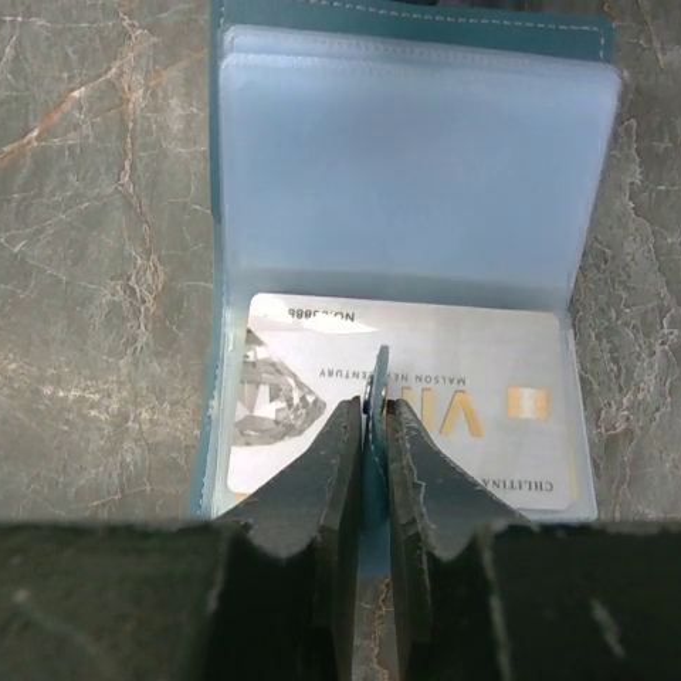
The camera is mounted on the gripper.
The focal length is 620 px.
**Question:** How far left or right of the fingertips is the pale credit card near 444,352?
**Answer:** right by 0.7 inches

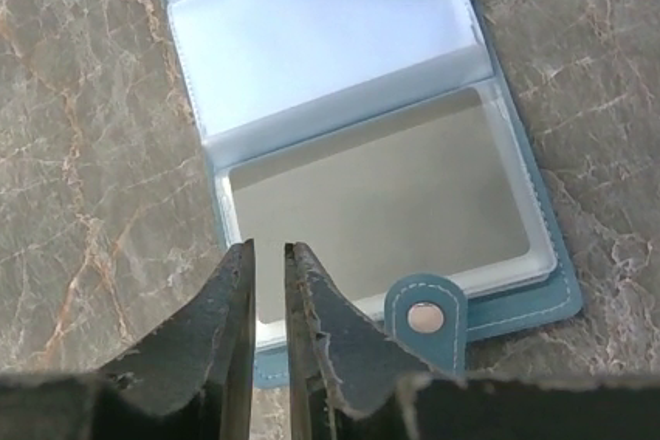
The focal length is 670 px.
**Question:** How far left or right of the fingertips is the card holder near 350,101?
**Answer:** right by 1.0 inches

